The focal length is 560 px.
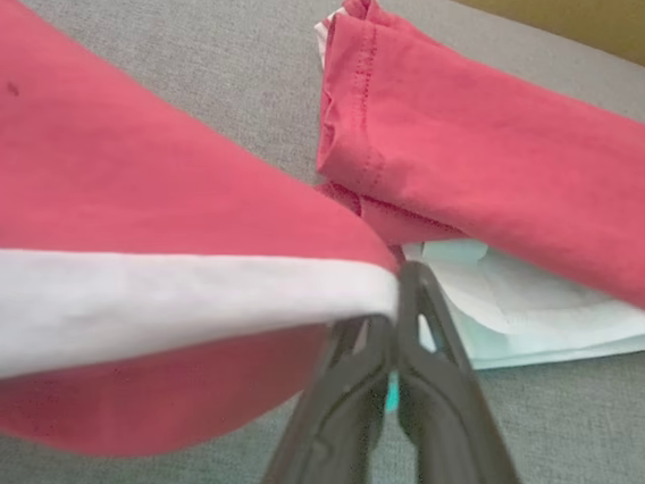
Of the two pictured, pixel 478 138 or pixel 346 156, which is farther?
pixel 478 138

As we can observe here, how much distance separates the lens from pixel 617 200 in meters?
0.21

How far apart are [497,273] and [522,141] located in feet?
0.21

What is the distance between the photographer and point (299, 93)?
253 millimetres

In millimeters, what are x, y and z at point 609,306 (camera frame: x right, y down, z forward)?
(108, 24, 201)

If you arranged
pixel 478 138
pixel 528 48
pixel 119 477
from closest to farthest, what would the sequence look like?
pixel 119 477 → pixel 478 138 → pixel 528 48

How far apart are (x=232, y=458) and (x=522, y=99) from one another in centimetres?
18.2

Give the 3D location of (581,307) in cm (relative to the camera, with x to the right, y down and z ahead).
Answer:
(9.6, 2.4, 19.8)

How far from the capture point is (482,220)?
0.18m

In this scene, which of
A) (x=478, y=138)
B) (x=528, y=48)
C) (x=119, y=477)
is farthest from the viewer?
(x=528, y=48)

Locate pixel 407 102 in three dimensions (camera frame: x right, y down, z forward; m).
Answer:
(0.034, -0.056, 0.220)

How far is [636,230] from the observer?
0.21 metres

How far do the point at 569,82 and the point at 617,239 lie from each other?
19.3 cm

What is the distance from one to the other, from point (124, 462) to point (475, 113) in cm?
17.5

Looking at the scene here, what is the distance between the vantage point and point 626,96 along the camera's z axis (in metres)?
0.38

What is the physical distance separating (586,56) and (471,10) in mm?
101

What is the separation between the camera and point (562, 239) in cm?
19.0

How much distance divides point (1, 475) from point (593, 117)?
0.828 ft

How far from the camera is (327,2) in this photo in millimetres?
327

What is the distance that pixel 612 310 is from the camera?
0.20m

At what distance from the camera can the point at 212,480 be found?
154mm

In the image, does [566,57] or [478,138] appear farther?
[566,57]
